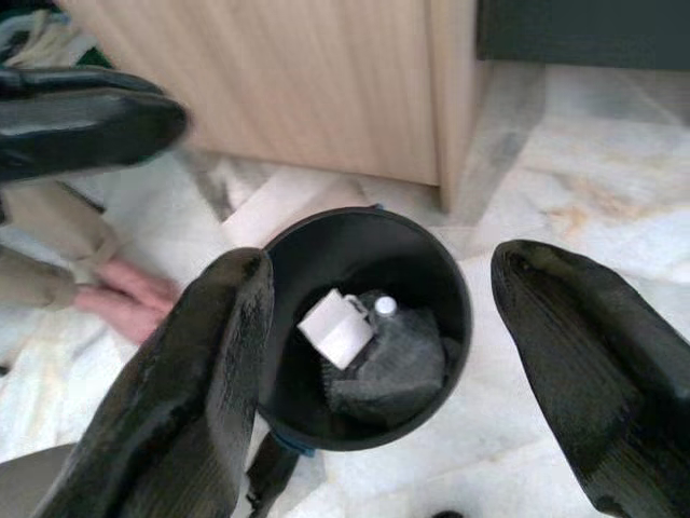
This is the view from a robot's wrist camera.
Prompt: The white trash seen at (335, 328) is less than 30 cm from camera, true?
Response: Nope

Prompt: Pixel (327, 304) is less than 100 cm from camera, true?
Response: Yep

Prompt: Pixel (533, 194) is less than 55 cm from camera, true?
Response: Nope

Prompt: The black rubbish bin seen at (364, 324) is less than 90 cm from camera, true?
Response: Yep

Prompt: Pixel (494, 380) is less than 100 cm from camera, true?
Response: Yep

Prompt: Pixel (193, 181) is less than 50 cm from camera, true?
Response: Nope

